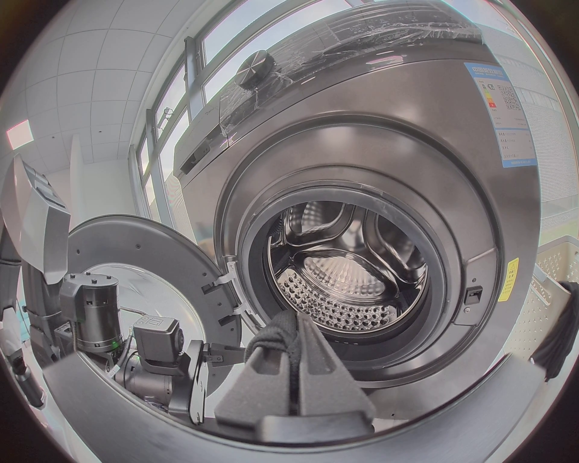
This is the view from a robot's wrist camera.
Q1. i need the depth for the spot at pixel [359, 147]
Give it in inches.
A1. About 5.5 inches

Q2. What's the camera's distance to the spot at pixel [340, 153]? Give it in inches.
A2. About 5.9 inches

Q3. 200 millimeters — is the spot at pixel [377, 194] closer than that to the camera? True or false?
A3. True

